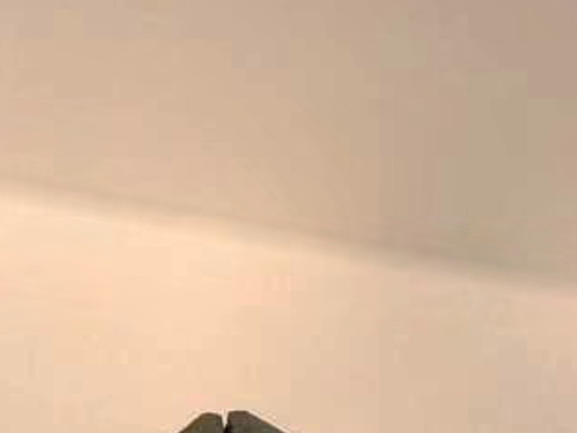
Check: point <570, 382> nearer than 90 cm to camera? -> Yes
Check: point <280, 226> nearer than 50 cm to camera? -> No
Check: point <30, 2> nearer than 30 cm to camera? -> No
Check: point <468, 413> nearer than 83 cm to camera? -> Yes
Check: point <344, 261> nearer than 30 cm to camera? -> No
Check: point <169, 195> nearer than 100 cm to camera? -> Yes
